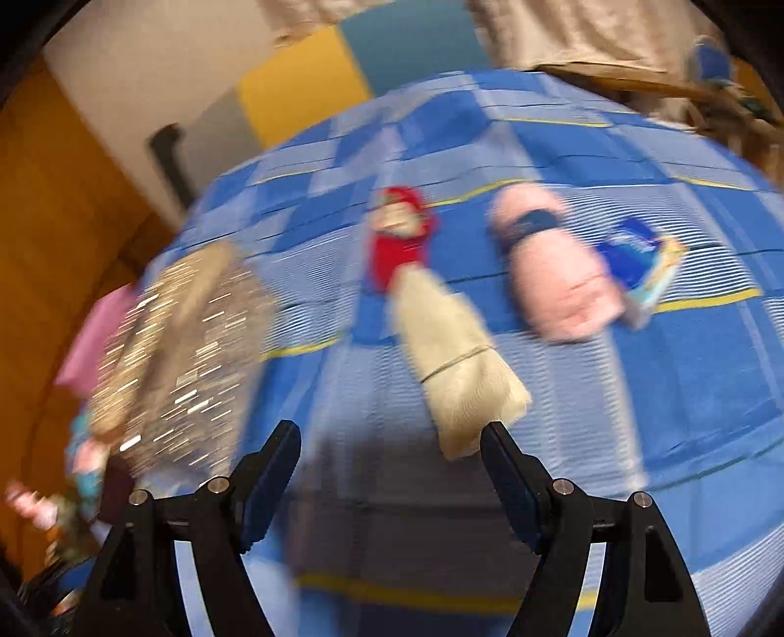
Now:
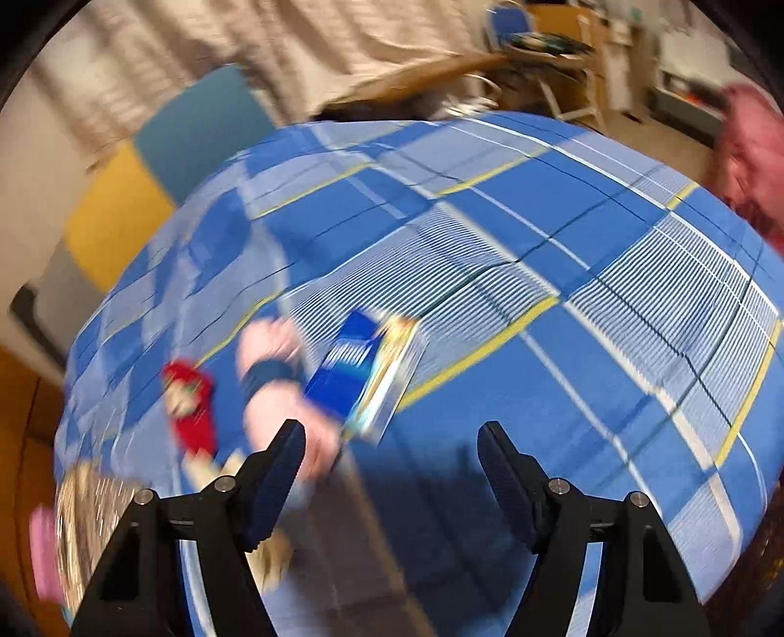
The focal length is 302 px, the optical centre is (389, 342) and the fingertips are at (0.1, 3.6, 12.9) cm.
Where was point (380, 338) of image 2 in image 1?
[658, 244]
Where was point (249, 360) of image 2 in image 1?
[524, 207]
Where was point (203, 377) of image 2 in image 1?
[430, 217]
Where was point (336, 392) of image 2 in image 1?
[621, 265]
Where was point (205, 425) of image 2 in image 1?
[420, 256]
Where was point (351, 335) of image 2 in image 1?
[633, 231]
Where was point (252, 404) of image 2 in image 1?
[531, 240]
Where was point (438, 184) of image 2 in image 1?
[677, 170]
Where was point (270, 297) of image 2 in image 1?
[521, 180]
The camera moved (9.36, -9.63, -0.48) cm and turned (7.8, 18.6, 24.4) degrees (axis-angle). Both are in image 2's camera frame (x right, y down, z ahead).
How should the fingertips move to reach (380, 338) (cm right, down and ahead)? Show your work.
Same point in image 1: (658, 244)
Lens distortion: too large to triangulate
Depth by eye ≈ 18.5 cm
Right of the camera = (x - centre x) * depth / focal length = (380 - 389) * 18.5 / 302 = -0.6 cm
Down from the camera = (y - centre y) * depth / focal length = (338 - 342) * 18.5 / 302 = -0.2 cm
Offset = (right, down, depth) - fingertips = (-0.6, -0.2, 18.5) - (0.1, 3.6, 12.9) = (-0.7, -3.8, 5.6) cm
Would the fingertips close on that exact spot? no
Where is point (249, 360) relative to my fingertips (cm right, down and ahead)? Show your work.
Same point in image 1: (524, 207)
Lens distortion: too large to triangulate
Depth by eye ≈ 20.7 cm
Right of the camera ≈ -10.4 cm
Down from the camera ≈ 1.4 cm
Offset = (right, down, depth) - fingertips = (-10.4, 1.4, 20.7) - (0.1, 3.6, 12.9) = (-10.5, -2.2, 7.8) cm
Would the fingertips close on that exact spot? no
